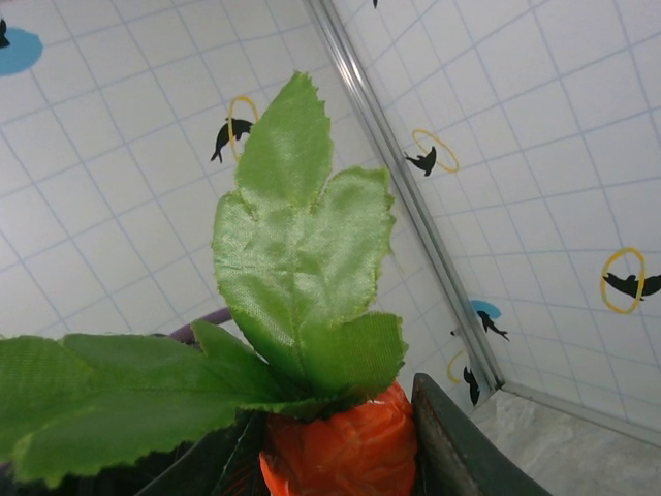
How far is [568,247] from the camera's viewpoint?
56.7 centimetres

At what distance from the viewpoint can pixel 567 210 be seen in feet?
1.772

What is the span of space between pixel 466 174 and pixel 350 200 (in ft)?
2.064

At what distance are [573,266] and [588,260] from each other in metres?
0.026

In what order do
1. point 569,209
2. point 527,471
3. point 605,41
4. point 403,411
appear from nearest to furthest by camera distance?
point 403,411, point 605,41, point 569,209, point 527,471

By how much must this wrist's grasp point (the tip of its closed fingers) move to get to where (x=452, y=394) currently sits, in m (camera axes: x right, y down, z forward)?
(0.245, 0.269, 0.744)

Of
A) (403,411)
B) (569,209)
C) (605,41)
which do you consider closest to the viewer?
(403,411)

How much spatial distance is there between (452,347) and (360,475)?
0.820m

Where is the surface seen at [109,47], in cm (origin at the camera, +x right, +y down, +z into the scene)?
(-33.4, -29.9, 59.4)

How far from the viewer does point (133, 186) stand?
60.5 centimetres

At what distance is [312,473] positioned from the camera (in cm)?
7.5

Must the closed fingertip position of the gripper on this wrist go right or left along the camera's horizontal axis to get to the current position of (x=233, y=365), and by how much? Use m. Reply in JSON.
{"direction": "left", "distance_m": 0.022}

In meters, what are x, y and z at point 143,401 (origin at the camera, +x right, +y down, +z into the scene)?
(-0.030, 0.024, 0.064)

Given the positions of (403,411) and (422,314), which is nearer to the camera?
(403,411)

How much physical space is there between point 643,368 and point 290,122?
2.235 ft

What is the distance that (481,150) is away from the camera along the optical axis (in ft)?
1.998

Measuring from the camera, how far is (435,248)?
31.25 inches

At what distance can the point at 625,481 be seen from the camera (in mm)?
529

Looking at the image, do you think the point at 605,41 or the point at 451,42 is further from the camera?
the point at 451,42

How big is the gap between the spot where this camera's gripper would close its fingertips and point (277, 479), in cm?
2.3

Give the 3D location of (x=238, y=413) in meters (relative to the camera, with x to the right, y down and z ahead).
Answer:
(-0.017, 0.029, 0.071)

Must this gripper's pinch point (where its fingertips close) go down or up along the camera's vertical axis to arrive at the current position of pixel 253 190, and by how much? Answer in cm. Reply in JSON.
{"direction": "up", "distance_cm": 4.6}

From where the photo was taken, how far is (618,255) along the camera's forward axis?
0.511m

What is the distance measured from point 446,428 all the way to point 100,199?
2.101 feet

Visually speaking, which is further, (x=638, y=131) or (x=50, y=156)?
(x=50, y=156)

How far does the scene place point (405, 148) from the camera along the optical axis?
0.752 metres

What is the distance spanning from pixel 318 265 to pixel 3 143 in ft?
2.162
